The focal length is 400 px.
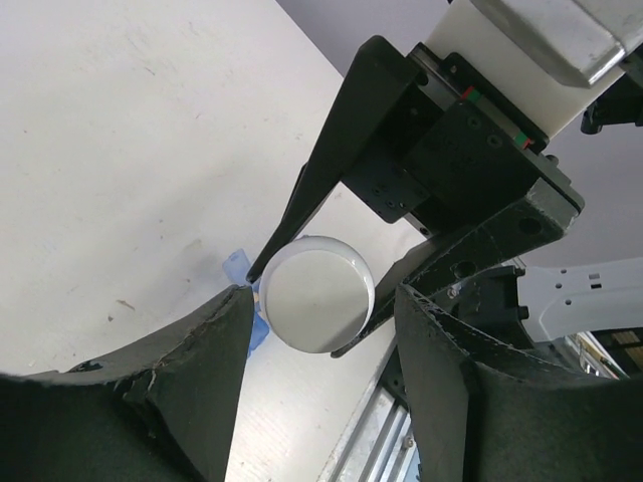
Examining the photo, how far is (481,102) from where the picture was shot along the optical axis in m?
0.142

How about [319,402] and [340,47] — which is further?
[340,47]

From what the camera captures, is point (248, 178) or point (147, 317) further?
point (248, 178)

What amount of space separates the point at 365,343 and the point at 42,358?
30.4 centimetres

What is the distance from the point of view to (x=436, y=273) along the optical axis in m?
0.170

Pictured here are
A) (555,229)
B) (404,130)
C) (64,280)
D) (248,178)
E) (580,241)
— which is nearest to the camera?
(555,229)

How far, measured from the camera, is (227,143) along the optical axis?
45.2cm

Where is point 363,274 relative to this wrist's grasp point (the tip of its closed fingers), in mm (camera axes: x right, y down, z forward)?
(16, -7, 0)

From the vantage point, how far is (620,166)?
56.1cm

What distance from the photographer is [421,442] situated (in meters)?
0.103

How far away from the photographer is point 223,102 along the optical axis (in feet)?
1.550

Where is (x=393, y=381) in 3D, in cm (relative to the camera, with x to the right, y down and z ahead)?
(8.1, 15.5, 44.8)

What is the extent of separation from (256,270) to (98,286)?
19.9 cm

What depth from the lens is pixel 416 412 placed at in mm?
109

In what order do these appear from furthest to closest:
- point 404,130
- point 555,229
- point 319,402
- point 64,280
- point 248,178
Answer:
point 248,178, point 319,402, point 64,280, point 404,130, point 555,229

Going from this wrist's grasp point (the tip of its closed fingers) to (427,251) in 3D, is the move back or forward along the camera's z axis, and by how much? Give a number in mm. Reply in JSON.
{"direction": "forward", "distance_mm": 32}

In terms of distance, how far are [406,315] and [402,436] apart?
1.194ft

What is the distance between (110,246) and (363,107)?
0.278m

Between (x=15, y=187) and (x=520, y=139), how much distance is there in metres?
0.364

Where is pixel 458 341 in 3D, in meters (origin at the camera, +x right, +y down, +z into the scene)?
(0.031, 0.022, 0.089)

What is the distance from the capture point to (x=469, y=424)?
6.8 centimetres

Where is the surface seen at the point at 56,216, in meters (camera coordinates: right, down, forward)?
(-0.220, -0.024, 0.323)

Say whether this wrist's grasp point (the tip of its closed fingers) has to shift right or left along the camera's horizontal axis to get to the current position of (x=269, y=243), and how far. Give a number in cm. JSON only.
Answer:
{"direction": "left", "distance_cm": 2.5}

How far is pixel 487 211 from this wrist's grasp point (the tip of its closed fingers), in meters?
0.081

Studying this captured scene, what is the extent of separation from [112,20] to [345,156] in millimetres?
418

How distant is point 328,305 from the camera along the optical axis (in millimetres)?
146

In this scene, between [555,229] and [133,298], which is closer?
[555,229]
